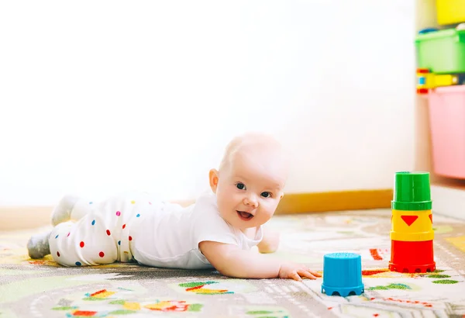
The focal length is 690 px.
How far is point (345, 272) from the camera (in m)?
1.088
